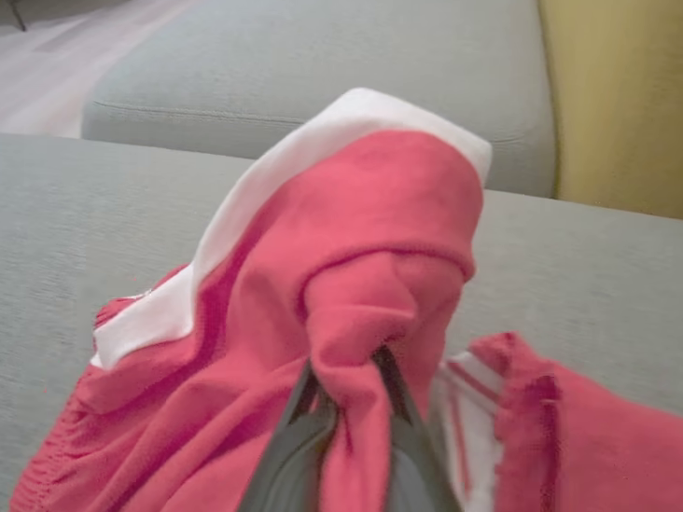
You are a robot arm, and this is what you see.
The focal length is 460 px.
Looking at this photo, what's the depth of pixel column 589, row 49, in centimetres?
44.6 centimetres
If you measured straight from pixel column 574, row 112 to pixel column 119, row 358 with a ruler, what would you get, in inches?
18.5 inches
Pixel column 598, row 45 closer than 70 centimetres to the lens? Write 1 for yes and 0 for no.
1
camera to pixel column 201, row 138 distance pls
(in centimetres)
52.7 centimetres
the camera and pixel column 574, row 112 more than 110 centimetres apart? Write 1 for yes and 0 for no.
0
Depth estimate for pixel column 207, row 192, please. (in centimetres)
31.7 centimetres
